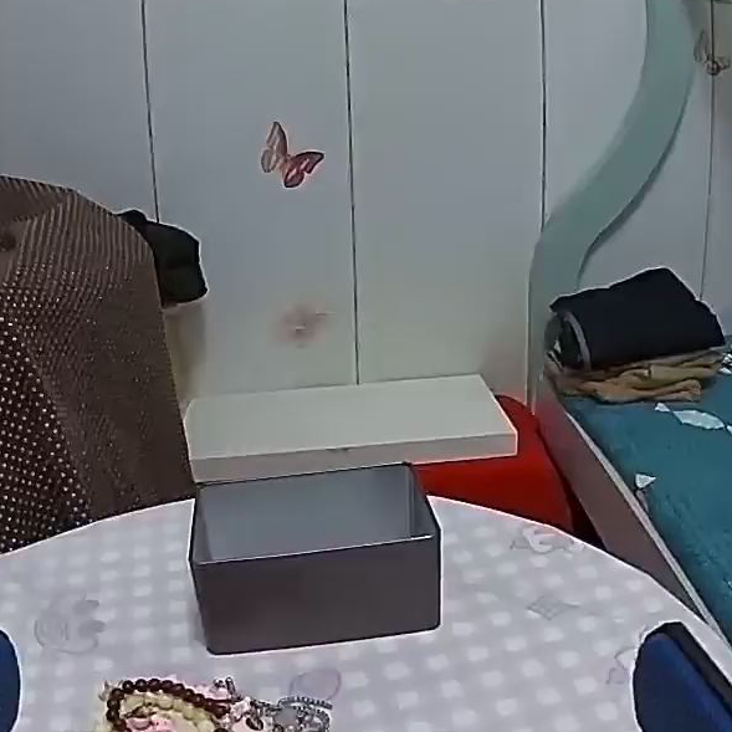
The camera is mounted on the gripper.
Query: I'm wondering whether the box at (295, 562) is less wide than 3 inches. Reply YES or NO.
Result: NO
